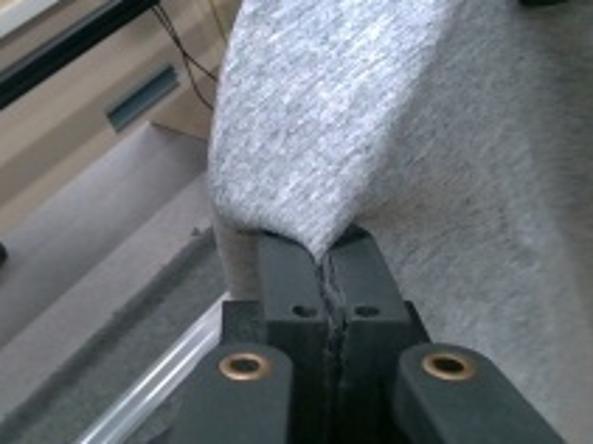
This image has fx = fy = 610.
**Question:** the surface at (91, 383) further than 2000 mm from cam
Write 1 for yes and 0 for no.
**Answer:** 0

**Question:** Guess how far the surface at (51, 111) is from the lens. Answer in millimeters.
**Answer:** Looks like 1277 mm.

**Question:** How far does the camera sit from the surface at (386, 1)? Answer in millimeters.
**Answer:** Roughly 103 mm.

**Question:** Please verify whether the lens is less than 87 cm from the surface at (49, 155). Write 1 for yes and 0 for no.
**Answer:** 0

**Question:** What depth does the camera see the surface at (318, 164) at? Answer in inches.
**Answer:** I'd estimate 4.0 in.

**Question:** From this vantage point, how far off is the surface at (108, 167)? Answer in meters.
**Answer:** Around 1.956 m.

